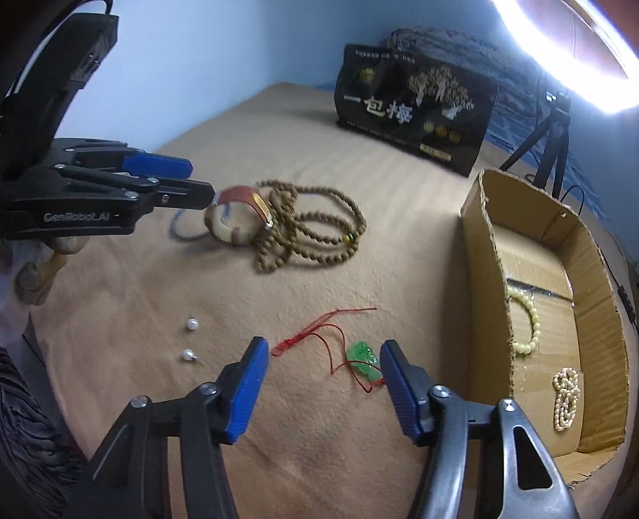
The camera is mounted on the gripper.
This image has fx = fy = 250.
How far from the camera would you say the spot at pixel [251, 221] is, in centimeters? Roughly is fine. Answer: Approx. 23 centimeters
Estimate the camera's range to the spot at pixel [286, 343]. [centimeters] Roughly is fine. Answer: Approx. 16 centimeters
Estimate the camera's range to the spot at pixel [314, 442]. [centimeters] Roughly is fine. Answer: Approx. 13 centimeters
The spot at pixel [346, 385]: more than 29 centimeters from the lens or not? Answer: No
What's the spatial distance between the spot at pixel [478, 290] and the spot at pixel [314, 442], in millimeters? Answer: Approx. 153 millimeters
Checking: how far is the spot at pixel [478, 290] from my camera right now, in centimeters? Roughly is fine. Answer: Approx. 15 centimeters
